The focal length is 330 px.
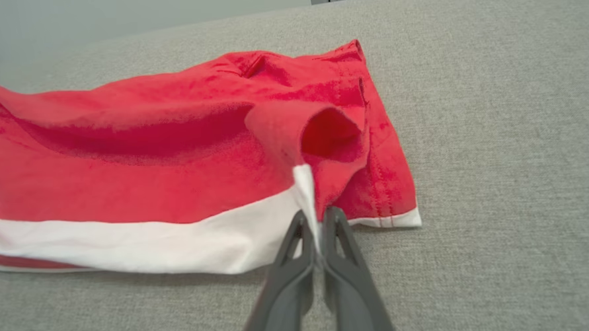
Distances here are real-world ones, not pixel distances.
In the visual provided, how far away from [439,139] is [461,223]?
5.4cm

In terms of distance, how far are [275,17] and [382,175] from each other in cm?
27.0

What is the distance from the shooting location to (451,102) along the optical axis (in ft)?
0.649

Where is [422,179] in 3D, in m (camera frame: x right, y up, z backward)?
(0.066, -0.007, -0.164)

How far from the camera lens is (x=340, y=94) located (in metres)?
0.198

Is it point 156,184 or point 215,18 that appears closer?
point 156,184

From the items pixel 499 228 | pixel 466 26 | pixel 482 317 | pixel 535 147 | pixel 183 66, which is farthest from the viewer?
pixel 183 66

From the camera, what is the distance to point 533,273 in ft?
0.407

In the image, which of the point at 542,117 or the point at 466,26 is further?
the point at 466,26

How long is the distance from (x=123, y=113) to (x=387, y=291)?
0.173 metres

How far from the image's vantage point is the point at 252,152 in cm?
18.2

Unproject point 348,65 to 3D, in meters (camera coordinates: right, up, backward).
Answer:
(0.037, 0.068, -0.229)

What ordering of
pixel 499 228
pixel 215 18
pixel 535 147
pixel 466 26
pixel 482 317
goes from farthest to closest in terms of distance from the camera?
pixel 215 18
pixel 466 26
pixel 535 147
pixel 499 228
pixel 482 317

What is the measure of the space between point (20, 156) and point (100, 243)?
4.08 inches

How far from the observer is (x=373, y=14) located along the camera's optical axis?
31.3 centimetres

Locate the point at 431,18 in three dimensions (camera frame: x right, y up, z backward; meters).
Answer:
(0.118, 0.126, -0.284)

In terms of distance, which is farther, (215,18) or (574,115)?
(215,18)

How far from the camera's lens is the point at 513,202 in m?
0.146

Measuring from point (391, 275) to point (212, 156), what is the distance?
117mm

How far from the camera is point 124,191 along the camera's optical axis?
187 millimetres

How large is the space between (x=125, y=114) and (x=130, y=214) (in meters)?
0.060

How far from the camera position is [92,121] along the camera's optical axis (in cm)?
20.0

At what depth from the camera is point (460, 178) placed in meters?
0.160
